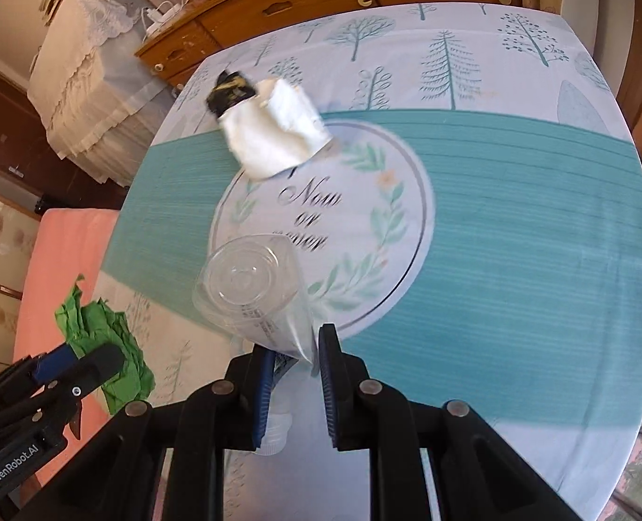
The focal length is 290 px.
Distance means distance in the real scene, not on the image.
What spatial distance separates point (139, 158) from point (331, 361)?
168.5cm

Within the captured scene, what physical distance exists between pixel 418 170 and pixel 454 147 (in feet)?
0.121

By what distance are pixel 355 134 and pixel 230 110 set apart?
0.112 m

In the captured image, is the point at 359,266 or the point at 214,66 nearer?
the point at 359,266

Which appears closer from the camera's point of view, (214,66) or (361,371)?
(361,371)

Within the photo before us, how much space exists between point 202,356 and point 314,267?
0.425 feet

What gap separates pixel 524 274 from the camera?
0.150 meters

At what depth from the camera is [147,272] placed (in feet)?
0.990

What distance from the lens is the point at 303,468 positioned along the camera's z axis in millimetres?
166

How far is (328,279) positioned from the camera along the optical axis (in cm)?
20.5

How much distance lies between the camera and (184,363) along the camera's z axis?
0.237m

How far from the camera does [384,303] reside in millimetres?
184

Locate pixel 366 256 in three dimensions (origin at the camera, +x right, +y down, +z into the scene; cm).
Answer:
(3.1, -0.3, 19.9)

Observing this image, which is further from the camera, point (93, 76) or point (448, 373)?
point (93, 76)

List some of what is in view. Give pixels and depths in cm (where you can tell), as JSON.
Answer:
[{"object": "black-and-gold foil wrapper", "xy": [228, 89], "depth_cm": 23.3}, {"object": "crumpled white tissue", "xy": [277, 133], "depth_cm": 22.5}, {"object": "clear plastic bottle", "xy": [249, 293]}, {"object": "green paper", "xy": [104, 335], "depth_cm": 13.2}]

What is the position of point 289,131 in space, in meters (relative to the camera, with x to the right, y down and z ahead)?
(-0.025, -0.105, 0.217)

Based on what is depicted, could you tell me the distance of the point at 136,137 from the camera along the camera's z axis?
3.676ft

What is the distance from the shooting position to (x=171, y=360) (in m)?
0.245
